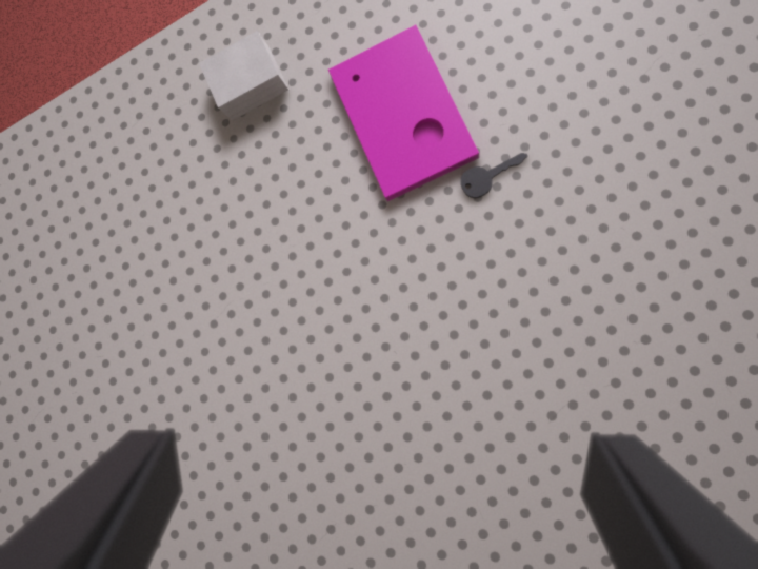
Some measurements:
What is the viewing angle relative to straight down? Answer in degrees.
Around 13°.
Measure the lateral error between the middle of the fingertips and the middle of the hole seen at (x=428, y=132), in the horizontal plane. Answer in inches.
Around 6.7 inches.
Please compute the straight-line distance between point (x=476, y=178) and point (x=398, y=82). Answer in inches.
Around 3.4 inches.
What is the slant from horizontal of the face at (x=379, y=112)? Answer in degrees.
Around 0°.
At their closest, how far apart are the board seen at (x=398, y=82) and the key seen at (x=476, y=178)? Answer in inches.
Around 0.2 inches.
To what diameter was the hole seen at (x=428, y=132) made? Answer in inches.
Around 0.8 inches.
